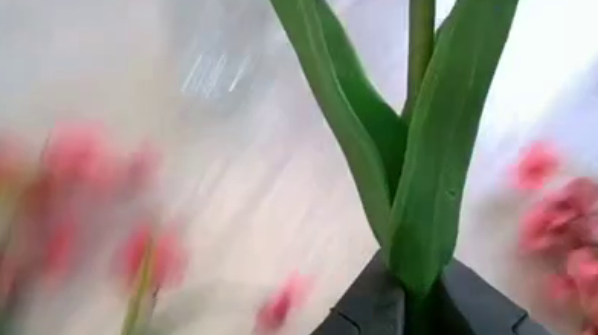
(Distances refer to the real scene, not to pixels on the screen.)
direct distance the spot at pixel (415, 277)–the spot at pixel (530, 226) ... 26.5 centimeters.
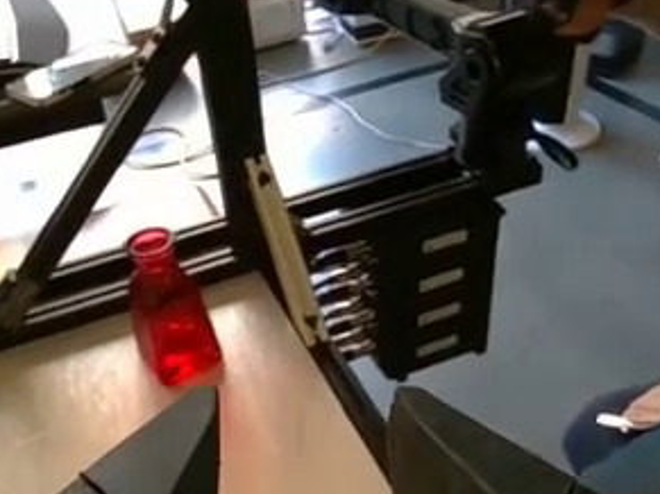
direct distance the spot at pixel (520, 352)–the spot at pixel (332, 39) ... 188.9 centimeters.
